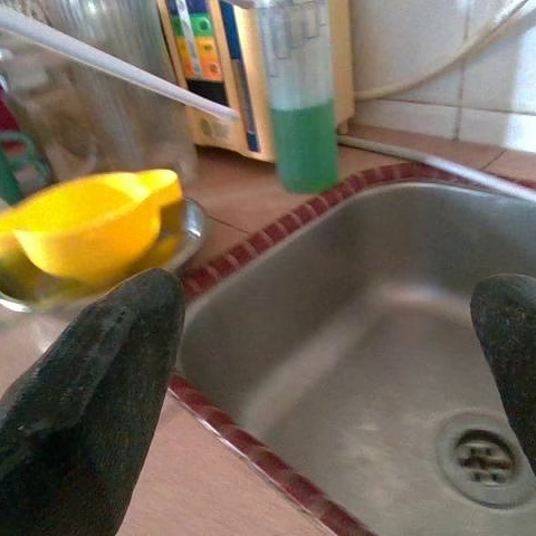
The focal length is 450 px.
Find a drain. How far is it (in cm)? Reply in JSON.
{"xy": [482, 460], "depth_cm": 36.8}
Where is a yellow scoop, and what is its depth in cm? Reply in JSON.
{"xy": [85, 228], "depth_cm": 29.6}
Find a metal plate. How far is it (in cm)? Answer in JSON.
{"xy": [20, 287], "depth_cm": 31.3}
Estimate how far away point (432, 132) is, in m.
0.514
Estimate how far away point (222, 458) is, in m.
0.212
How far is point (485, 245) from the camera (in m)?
0.430
